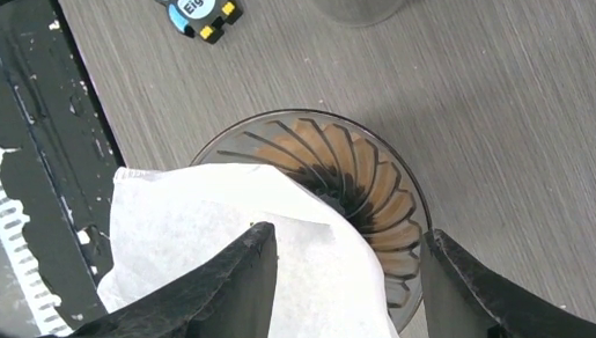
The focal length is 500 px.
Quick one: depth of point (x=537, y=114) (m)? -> 0.365 metres
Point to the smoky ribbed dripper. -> (x=388, y=199)
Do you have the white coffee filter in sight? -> Yep
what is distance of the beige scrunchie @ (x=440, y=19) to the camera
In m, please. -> I don't see the beige scrunchie anywhere in the frame.
